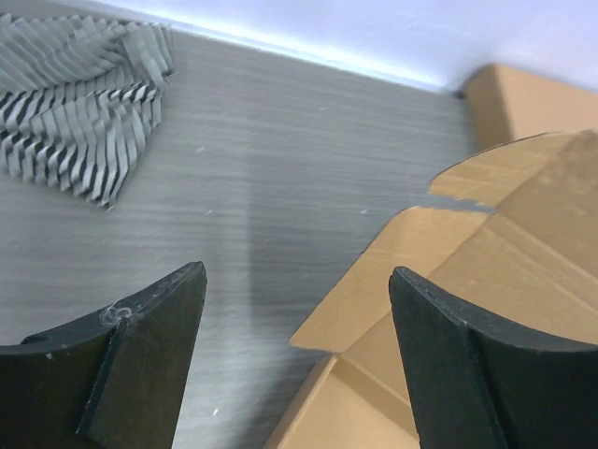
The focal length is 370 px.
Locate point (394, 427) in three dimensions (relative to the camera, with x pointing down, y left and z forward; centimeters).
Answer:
(20.6, -9.8, 37.2)

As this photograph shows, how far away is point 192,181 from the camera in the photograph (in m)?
0.38

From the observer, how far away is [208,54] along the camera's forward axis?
43.4 centimetres

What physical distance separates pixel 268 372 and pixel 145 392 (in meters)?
0.27

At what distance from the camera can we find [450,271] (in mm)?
238

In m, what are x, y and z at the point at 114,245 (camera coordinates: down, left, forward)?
(0.018, 0.169, 0.333)

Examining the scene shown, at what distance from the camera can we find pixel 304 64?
1.588ft

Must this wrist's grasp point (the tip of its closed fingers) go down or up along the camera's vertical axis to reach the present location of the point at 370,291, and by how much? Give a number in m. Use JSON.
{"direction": "down", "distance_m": 0.028}

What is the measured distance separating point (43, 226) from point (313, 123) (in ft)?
1.01

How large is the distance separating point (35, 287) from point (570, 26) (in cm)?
70.0

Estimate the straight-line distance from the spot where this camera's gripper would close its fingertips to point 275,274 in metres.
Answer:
0.23

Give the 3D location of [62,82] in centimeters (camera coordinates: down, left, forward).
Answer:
(-13.1, 21.7, 33.0)

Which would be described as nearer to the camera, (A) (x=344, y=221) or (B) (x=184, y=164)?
(B) (x=184, y=164)

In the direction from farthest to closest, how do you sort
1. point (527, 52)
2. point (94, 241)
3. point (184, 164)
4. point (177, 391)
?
1. point (527, 52)
2. point (184, 164)
3. point (94, 241)
4. point (177, 391)

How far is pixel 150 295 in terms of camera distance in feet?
0.35

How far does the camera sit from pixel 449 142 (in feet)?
1.77

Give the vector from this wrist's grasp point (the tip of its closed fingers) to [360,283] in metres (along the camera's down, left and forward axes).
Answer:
(0.021, -0.043, 0.094)

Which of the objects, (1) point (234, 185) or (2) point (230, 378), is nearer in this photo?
(2) point (230, 378)

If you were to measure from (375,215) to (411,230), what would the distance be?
0.24 meters

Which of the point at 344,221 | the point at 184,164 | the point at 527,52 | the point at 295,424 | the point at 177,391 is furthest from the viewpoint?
the point at 527,52

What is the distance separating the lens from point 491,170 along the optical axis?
0.611 ft

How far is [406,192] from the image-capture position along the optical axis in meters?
0.48

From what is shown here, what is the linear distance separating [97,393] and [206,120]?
1.223 feet

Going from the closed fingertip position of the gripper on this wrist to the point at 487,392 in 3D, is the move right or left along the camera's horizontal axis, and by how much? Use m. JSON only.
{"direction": "right", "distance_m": 0.040}

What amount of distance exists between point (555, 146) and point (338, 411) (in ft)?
0.98

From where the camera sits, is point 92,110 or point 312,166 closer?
point 92,110

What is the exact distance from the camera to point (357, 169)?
0.46 metres
